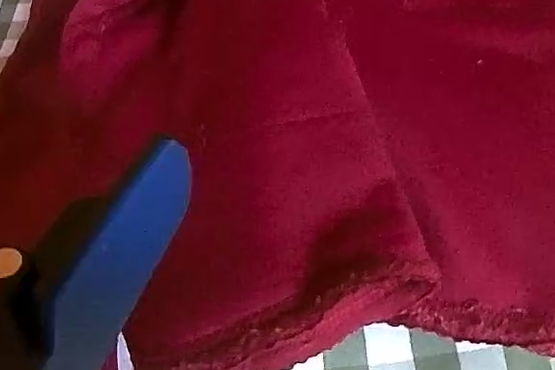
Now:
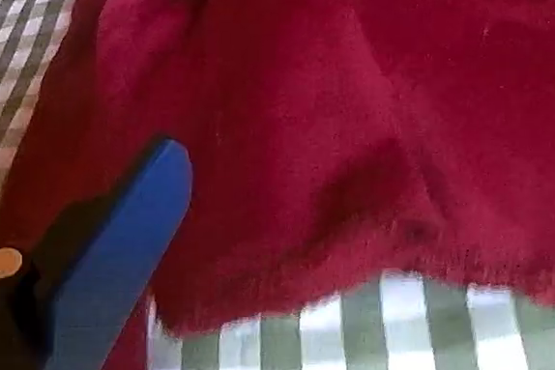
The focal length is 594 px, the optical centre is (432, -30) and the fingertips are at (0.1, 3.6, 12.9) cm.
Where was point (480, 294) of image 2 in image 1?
[472, 344]
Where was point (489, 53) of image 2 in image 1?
[481, 85]
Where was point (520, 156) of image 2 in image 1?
[513, 198]
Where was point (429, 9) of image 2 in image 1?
[418, 28]
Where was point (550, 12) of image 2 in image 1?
[542, 40]
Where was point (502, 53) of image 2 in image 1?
[494, 85]
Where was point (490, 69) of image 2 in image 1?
[482, 102]
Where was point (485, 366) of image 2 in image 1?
out of view
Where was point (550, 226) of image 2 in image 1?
[545, 274]
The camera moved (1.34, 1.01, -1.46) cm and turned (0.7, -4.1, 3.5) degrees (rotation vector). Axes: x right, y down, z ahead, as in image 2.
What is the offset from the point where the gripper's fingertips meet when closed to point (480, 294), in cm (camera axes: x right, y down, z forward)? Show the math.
In image 1: (472, 344)
Lens distortion: noticeable, but triangulation still works here
Without the rotation = (472, 344) rotated by (-0.7, 4.1, -3.5) degrees = (539, 353)
Parallax in x = 539 - 480 = 59 px
Pixels from centre = 539 - 432 = 107 px
Depth = (focal length · move right - pixels from centre · move ahead) / parallax = (594 · 1.34 - 107 · (-1.46)) / 59 = (795.96 - (-156.22)) / 59 = 952.18 / 59 = 16.1 cm
Right of the camera ≈ 1.5 cm
Down from the camera ≈ 9.8 cm
Offset = (right, down, depth) - fingertips = (1.5, 9.8, 16.1) - (0.1, 3.6, 12.9) = (1.4, 6.2, 3.2) cm
Would the fingertips close on that exact spot? no
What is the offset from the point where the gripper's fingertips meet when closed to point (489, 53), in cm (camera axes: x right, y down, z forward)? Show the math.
In image 1: (481, 85)
Lens distortion: small
Without the rotation = (481, 85) rotated by (-0.7, 4.1, -3.5) degrees = (532, 89)
Parallax in x = 532 - 489 = 43 px
Pixels from centre = 532 - 432 = 100 px
Depth = (focal length · move right - pixels from centre · move ahead) / parallax = (594 · 1.34 - 100 · (-1.46)) / 43 = (795.96 - (-146)) / 43 = 941.96 / 43 = 21.9 cm
Right of the camera = (x - centre x) · depth / focal length = (489 - 432) · 21.9 / 594 = 2.1 cm
Down from the camera = (y - centre y) · depth / focal length = (53 - (-30)) · 21.9 / 594 = 3.1 cm
Offset = (right, down, depth) - fingertips = (2.1, 3.1, 21.9) - (0.1, 3.6, 12.9) = (2.0, -0.5, 9.0) cm
Would the fingertips close on that exact spot? no
